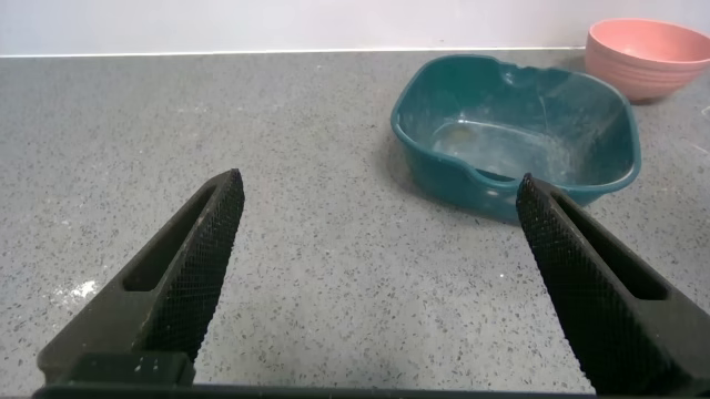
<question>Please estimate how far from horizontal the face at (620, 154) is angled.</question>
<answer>~82°.</answer>
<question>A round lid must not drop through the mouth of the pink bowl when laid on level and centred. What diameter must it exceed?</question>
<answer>~12.6 cm.</answer>
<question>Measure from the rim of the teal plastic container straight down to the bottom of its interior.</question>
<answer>~6.8 cm.</answer>
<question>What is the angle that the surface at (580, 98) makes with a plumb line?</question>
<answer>~18°.</answer>
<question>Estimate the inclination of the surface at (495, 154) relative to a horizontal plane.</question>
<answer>~1°.</answer>
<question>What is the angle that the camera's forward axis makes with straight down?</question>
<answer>~44°.</answer>
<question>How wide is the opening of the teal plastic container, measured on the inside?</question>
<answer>~20.6 cm.</answer>
